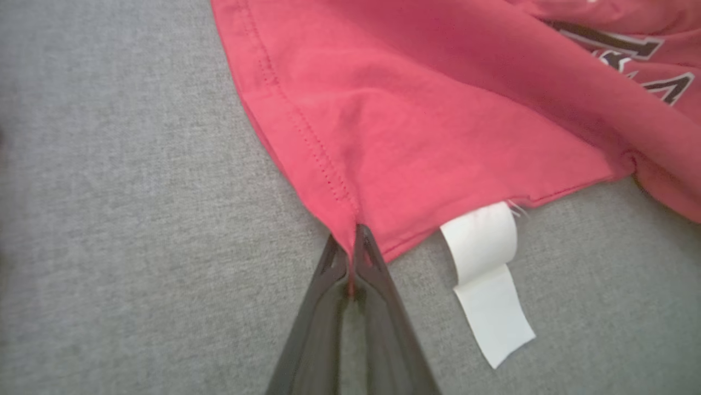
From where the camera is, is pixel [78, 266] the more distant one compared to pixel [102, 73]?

No.

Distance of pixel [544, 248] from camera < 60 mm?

No.

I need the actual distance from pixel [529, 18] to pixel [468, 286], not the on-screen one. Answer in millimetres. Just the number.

118

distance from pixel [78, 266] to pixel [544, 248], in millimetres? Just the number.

183

